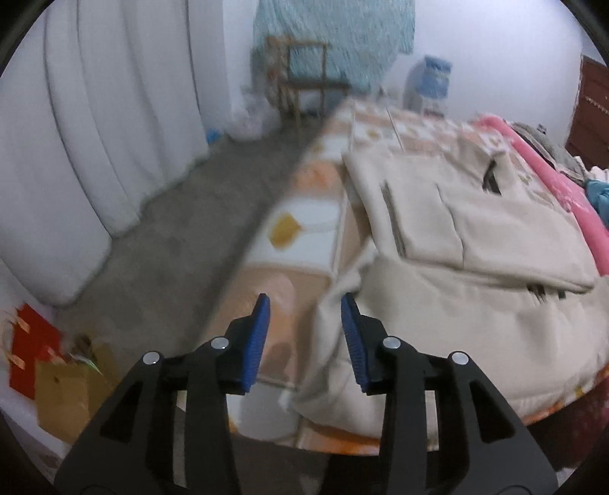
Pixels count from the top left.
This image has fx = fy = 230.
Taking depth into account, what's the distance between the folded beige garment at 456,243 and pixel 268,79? My estimate is 1938mm.
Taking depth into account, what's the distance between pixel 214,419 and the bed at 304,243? My estimate is 181mm.
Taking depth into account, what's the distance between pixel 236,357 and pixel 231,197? My estimate is 1087mm.
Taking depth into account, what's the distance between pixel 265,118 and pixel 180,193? My estimate is 796mm.
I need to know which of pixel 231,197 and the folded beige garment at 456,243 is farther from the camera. My answer is pixel 231,197.
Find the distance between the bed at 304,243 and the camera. It's about 218mm away.
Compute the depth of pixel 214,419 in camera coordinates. 44mm or so.
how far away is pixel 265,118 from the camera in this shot 1453mm or so.
